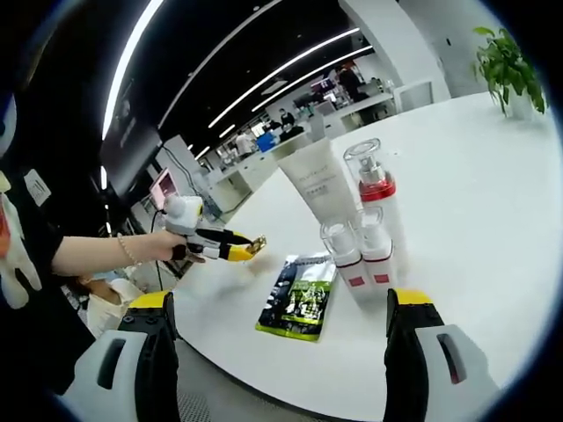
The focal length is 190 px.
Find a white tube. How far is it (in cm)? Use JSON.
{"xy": [313, 170], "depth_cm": 18.5}
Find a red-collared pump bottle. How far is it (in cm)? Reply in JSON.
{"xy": [376, 185], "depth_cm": 15.9}
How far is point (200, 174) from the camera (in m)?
4.03
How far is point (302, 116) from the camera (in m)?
4.95
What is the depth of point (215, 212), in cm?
415.5
